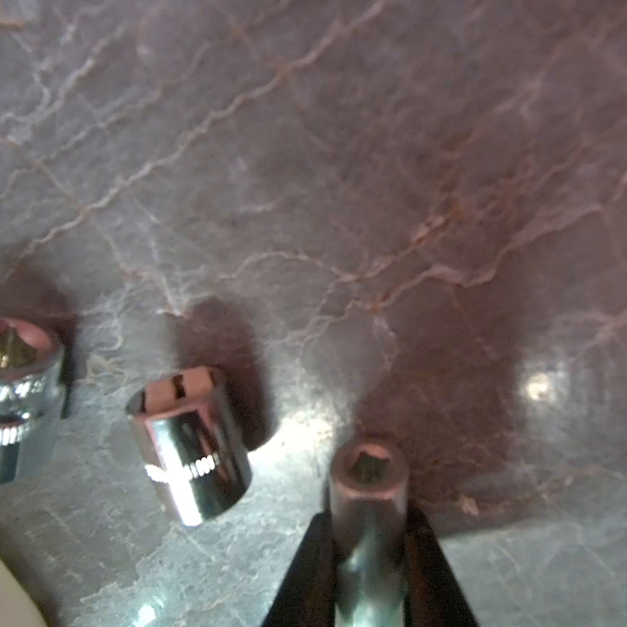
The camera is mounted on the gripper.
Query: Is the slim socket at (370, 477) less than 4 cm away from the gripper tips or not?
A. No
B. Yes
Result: B.
